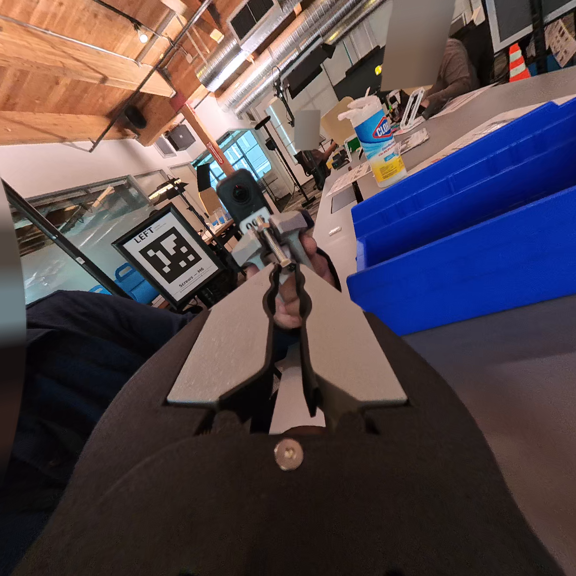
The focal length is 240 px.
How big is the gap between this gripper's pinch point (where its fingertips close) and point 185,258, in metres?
0.844

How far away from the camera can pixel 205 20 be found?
340.1cm

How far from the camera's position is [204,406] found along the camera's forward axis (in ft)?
0.206

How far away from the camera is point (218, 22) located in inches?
150.28

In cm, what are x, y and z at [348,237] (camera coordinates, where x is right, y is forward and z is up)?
(14.6, 58.7, 12.3)

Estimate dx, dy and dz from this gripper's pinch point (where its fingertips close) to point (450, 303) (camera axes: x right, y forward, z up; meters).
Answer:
(0.152, 0.073, -0.028)

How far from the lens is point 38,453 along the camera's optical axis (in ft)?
0.814

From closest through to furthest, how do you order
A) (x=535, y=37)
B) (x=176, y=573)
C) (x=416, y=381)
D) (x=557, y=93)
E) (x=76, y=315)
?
(x=176, y=573) → (x=416, y=381) → (x=76, y=315) → (x=557, y=93) → (x=535, y=37)

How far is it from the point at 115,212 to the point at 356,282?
16.997ft

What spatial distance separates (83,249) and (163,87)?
2.999m

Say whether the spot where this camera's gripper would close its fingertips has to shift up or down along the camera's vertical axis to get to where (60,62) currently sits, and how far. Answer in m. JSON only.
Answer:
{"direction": "up", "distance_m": 2.397}

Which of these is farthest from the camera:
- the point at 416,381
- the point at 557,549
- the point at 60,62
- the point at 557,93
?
the point at 60,62

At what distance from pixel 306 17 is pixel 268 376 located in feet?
22.756

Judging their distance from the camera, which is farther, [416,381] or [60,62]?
[60,62]

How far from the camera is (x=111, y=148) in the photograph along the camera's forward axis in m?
4.257

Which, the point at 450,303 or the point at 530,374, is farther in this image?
the point at 450,303

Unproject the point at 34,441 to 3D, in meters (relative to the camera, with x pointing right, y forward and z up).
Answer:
(-0.265, 0.252, -0.160)

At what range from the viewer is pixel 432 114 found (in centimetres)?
117.5

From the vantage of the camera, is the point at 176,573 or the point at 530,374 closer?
the point at 176,573

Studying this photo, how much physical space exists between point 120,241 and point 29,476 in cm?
75.1

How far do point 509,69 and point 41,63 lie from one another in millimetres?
4611

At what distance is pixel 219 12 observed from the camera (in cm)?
377.6

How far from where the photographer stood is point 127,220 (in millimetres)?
4272

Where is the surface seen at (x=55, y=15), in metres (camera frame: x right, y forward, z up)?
(-2.361, 2.455, 2.769)

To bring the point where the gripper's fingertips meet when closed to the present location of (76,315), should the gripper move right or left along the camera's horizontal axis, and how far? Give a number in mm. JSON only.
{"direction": "left", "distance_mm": 302}

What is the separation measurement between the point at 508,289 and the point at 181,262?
0.911m

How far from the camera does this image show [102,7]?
269.1cm
